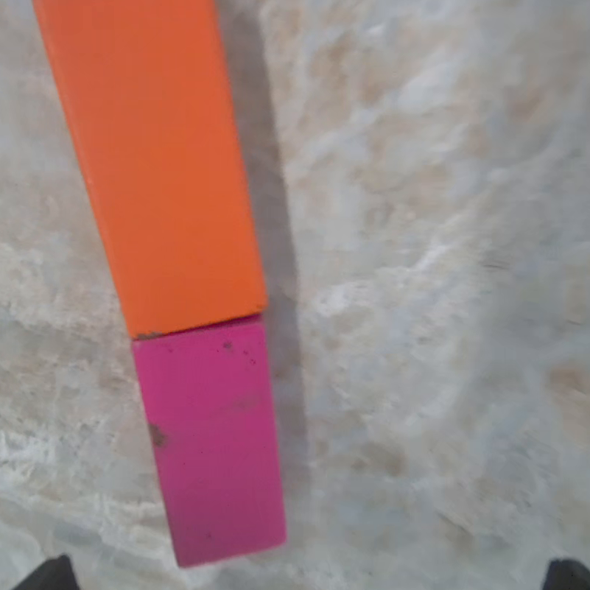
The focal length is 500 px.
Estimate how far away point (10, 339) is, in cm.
11.6
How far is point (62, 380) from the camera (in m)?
0.122
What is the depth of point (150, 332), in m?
0.108
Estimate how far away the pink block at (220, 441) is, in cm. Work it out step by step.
Actual span ≈ 2.9 cm
Opposite edges: (155, 455), (275, 430)
Span in the image = √((275 - 155)² + (455 - 430)²) = 123 px
Depth = focal length × actual span / span in the image = 500 × 2.9 / 123 = 11.8 cm
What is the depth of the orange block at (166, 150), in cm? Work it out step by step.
Actual span ≈ 3.0 cm
Opposite edges: (80, 166), (237, 138)
Span in the image = √((237 - 80)² + (166 - 138)²) = 159 px
Depth = focal length × actual span / span in the image = 500 × 3.0 / 159 = 9.4 cm
